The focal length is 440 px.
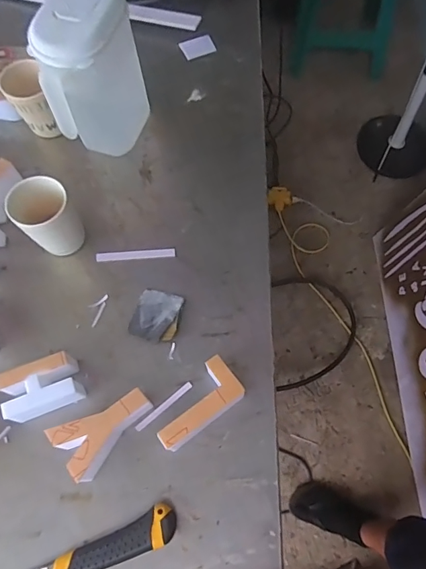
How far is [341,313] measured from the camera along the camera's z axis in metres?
1.35

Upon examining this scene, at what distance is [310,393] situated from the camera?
1263 mm

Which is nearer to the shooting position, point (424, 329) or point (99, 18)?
point (99, 18)

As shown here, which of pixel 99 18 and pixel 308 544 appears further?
pixel 308 544

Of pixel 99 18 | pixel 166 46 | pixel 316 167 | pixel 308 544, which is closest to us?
pixel 99 18

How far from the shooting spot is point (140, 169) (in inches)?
27.62

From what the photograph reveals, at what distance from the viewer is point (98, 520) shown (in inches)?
19.60

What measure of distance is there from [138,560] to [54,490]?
0.422 ft

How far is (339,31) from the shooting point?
166.5cm

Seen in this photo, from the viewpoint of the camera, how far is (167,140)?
2.375 ft

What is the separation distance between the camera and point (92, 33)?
0.55m

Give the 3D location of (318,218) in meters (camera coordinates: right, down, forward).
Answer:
(0.368, -0.220, 1.483)

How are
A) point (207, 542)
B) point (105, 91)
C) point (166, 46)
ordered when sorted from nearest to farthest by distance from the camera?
1. point (207, 542)
2. point (105, 91)
3. point (166, 46)

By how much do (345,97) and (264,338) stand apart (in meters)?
1.45

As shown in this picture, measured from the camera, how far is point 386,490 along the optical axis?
1.14 meters

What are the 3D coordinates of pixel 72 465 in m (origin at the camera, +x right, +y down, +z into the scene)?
(-0.153, 0.200, 0.488)

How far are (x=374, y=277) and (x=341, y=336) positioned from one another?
0.23m

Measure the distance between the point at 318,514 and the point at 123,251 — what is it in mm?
927

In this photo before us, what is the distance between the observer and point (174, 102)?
75.3 cm

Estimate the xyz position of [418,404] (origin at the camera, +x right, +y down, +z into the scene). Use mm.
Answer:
(580, 338, 1150)

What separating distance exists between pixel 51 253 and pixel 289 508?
92.2 centimetres

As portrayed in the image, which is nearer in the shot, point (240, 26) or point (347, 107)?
point (240, 26)

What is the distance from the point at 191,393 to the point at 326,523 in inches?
32.67
